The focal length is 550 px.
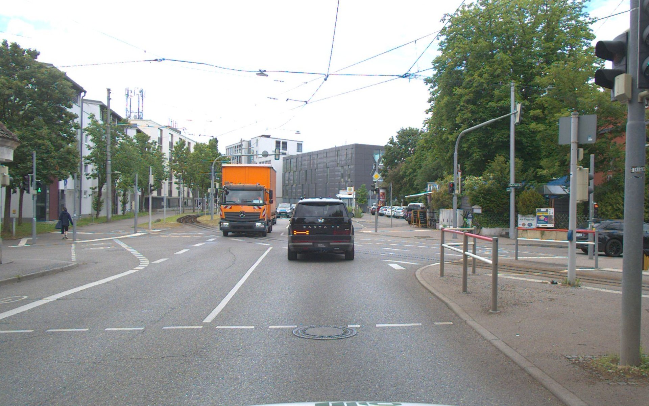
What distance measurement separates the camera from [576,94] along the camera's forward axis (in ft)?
104

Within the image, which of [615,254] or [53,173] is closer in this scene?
[615,254]

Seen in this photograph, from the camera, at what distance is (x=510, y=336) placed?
6048mm

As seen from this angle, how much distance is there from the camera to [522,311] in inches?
288

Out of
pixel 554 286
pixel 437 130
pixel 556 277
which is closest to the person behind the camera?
pixel 554 286

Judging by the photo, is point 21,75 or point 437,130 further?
point 437,130

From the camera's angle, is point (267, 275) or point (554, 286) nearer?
point (554, 286)

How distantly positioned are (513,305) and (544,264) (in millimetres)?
8205

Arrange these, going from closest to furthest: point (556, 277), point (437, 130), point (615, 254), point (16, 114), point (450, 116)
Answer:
point (556, 277)
point (615, 254)
point (16, 114)
point (450, 116)
point (437, 130)

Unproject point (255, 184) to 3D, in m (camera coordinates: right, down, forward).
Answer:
(-4.00, -0.79, 29.23)

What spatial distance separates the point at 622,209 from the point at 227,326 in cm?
2953

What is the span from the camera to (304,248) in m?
14.2

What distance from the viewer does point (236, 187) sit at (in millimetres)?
27621

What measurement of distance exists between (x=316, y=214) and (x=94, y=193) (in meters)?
44.5

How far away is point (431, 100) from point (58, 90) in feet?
88.7

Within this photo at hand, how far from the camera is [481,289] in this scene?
30.4ft

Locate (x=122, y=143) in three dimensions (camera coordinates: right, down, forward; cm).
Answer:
(-2183, -561, 5748)

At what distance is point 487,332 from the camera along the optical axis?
630 centimetres

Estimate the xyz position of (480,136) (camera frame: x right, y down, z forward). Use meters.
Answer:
(10.86, -4.35, 39.40)

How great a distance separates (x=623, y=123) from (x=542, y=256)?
15303mm

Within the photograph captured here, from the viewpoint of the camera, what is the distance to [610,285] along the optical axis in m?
10.4

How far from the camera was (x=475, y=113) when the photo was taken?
3960 centimetres

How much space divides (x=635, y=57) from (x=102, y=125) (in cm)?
5697
